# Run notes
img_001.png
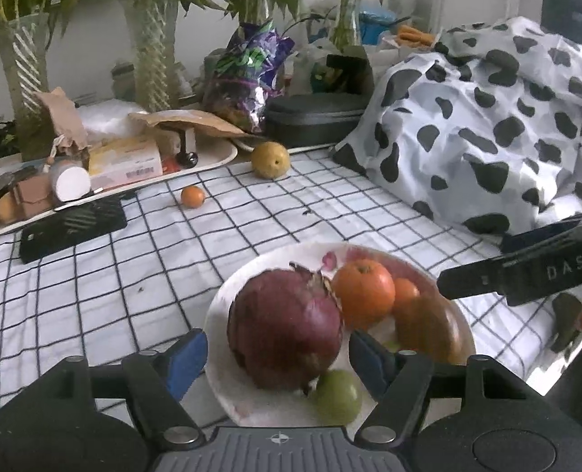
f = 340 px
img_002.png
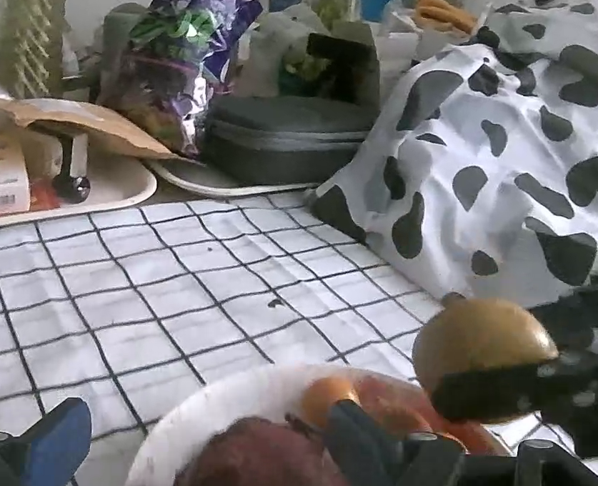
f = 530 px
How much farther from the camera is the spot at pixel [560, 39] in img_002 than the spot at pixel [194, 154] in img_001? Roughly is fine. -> 14 centimeters
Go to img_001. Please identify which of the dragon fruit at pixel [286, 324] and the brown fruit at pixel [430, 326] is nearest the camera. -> The dragon fruit
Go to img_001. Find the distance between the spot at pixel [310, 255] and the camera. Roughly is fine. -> Approximately 30 centimeters
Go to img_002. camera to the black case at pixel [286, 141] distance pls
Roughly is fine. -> Approximately 50 centimeters
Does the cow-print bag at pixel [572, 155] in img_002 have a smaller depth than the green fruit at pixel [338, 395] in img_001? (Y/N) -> N
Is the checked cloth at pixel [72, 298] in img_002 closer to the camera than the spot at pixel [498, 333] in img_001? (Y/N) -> N
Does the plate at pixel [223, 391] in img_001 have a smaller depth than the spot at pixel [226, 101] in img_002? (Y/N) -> Y
